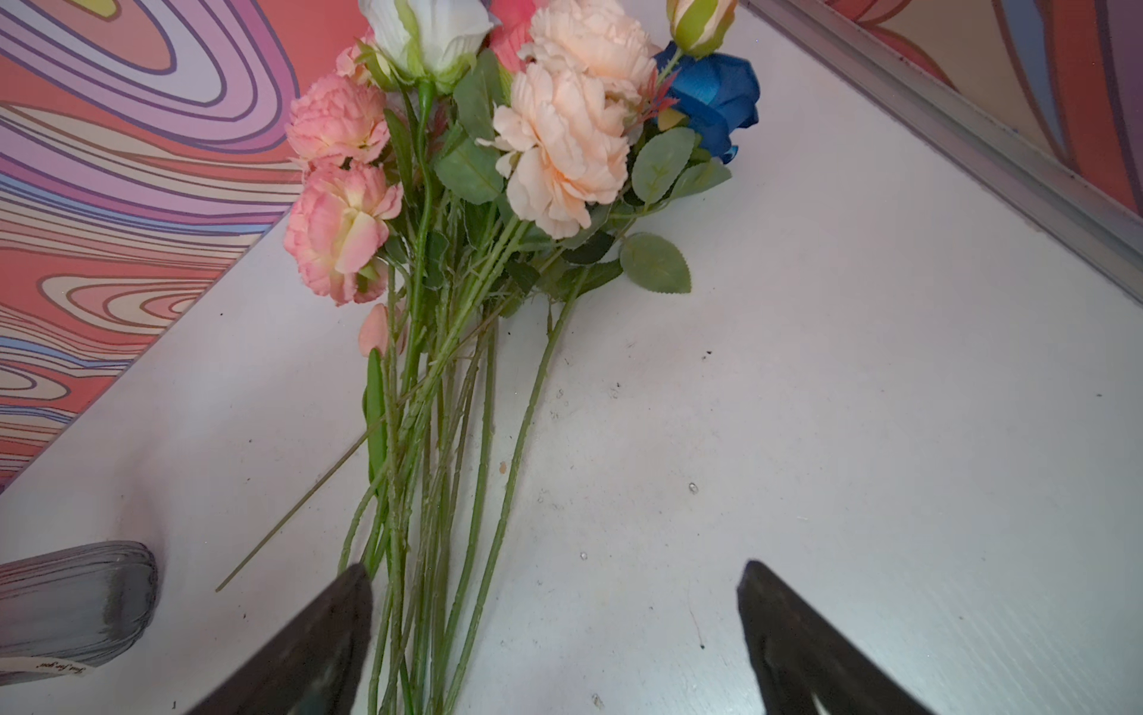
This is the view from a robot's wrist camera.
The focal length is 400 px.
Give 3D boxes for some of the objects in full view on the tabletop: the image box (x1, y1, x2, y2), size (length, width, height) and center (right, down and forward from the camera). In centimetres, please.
1. peach artificial flower: [493, 63, 629, 239], [6.0, 5.2, 12.6], [0.7, -8.1, 23.2] cm

